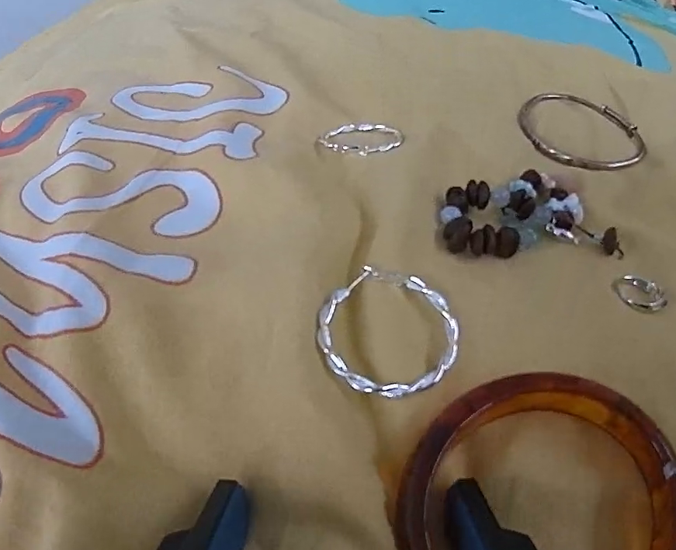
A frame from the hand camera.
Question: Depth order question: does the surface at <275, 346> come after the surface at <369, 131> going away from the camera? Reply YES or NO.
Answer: NO

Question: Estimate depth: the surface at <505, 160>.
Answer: About 200 mm

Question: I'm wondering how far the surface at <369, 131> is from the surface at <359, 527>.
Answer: About 172 mm

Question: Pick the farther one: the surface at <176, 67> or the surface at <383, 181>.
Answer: The surface at <176, 67>

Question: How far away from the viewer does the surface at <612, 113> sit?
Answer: About 235 mm

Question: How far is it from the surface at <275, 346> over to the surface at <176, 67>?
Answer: About 238 mm

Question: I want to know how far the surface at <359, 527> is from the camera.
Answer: About 91 mm

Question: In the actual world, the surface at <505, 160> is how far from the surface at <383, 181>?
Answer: About 60 mm

